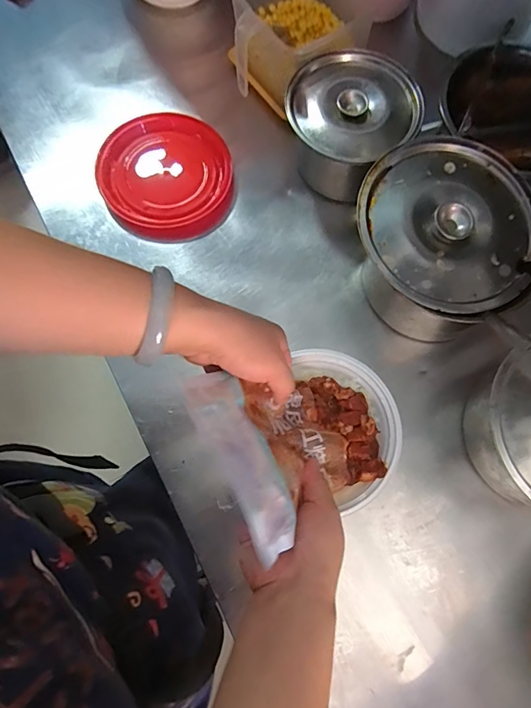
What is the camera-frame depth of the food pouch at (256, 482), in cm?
32.9
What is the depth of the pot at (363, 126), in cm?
51.7
